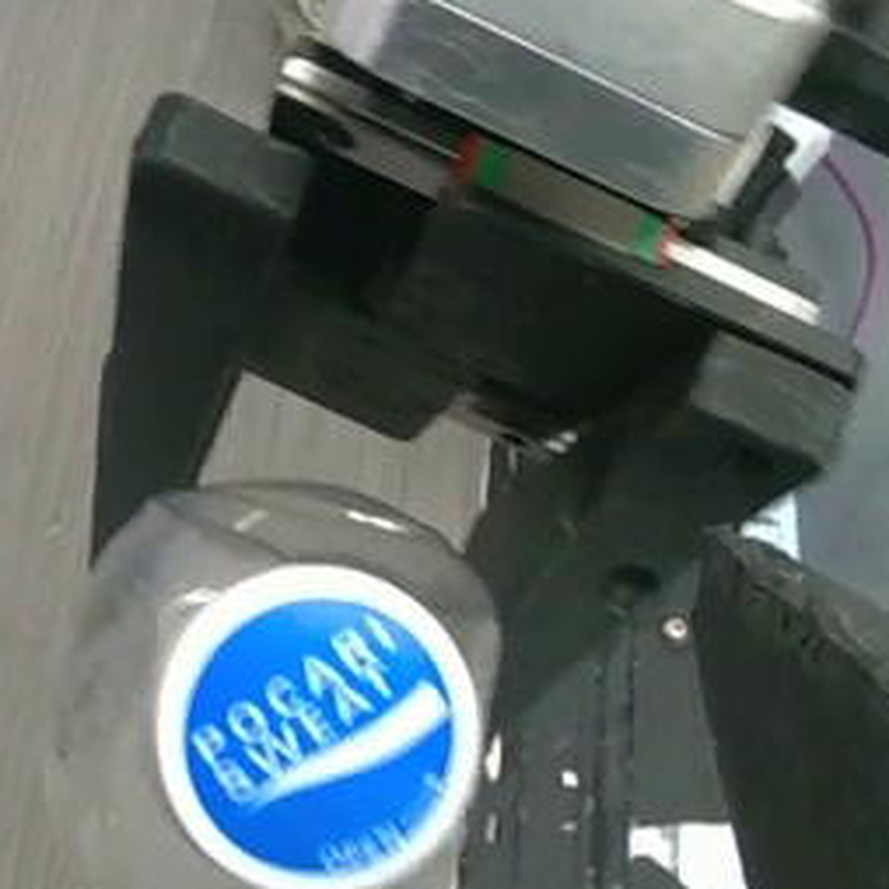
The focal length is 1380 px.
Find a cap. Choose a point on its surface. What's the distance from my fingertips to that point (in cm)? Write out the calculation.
Where the fingertips would meet: pixel (325, 557), depth ≈ 14.9 cm
Cap: pixel (320, 729), depth ≈ 12.1 cm
Ahead = object depth − fingertip depth = 12.1 − 14.9 = -2.8 cm
Right of the fingertips ≈ 0.0 cm
Down from the fingertips ≈ 1.2 cm
Straight-line distance = √(ahead² + right² + down²) = √((-2.8)² + 0.0² + 1.2²) = 3.0 cm
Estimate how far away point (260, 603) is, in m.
0.123
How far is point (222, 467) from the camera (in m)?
0.538
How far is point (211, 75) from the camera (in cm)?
64.0
